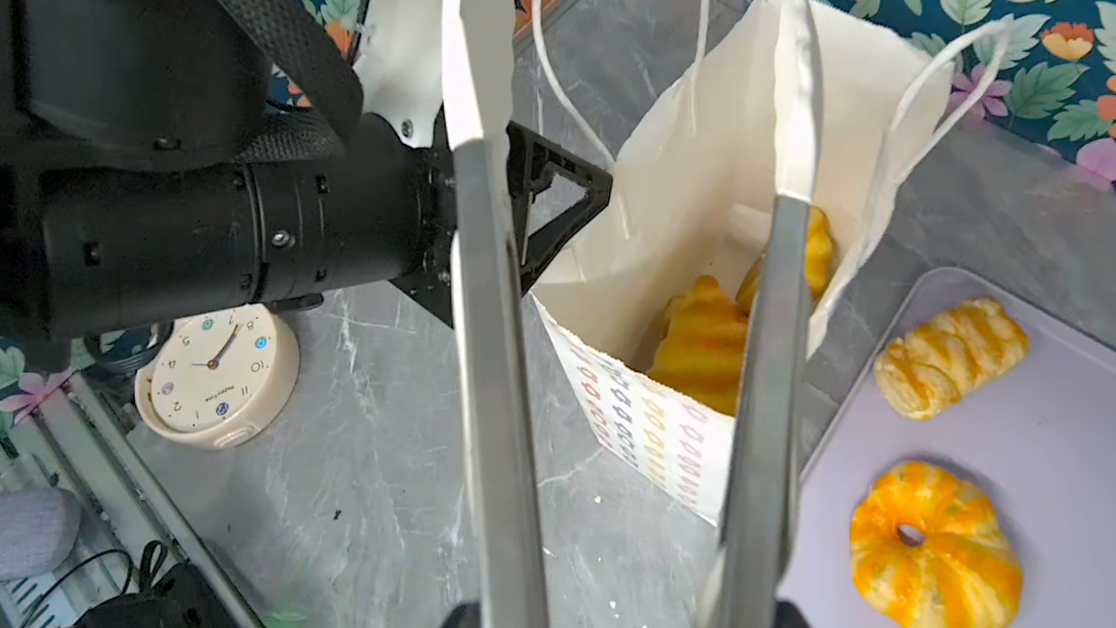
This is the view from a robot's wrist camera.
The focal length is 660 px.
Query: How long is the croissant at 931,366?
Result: about 11.4 centimetres
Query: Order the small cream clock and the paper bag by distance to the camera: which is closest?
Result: the paper bag
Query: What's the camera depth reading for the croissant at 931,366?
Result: about 49.6 centimetres
